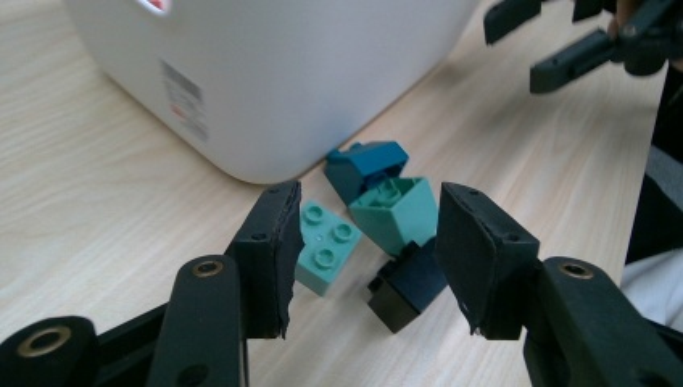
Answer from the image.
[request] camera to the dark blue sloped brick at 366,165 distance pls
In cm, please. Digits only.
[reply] 17.8
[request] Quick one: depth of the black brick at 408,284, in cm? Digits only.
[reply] 14.4
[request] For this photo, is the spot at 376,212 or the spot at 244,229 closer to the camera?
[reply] spot at 244,229
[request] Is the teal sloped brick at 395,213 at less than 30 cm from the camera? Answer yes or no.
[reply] Yes
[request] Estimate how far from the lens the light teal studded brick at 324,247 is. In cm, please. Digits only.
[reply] 15.7
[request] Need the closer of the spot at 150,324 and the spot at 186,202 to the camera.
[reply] spot at 150,324
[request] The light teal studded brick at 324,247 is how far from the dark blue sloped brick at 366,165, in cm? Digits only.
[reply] 4.8
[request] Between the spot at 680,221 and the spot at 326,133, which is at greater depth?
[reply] spot at 680,221
